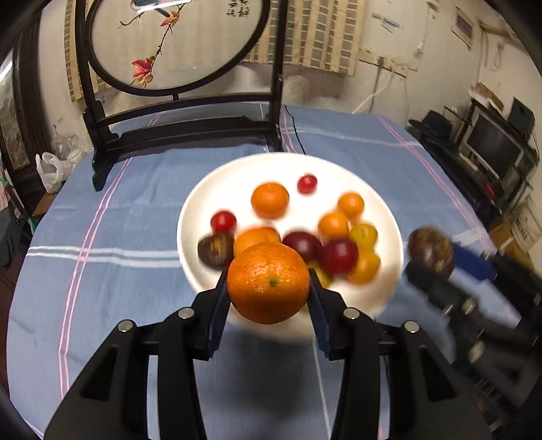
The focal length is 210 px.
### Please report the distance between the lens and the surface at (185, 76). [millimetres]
That's 252 millimeters.

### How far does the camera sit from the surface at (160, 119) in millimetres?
Maybe 448 millimeters.

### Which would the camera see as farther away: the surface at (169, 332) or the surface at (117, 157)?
The surface at (117, 157), by depth.

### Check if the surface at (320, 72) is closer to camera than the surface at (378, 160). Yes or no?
no

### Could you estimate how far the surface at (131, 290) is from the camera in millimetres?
It's 183 millimeters away.

